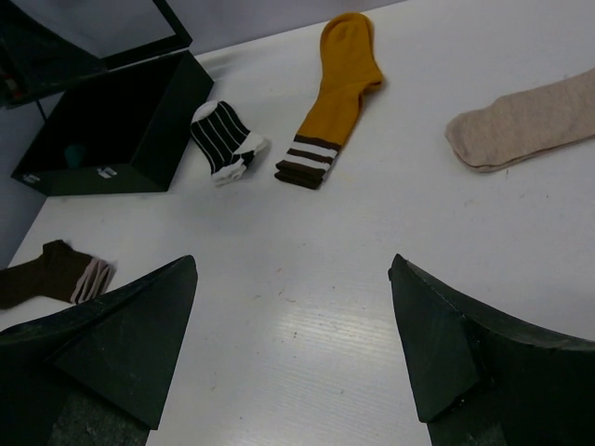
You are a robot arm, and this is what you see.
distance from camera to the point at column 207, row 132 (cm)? 59.5
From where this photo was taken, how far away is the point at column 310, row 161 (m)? 0.473
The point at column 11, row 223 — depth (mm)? 729
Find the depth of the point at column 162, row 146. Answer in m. 0.572
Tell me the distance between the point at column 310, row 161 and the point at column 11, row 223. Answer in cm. 65.8
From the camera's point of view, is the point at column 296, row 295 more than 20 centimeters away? Yes.
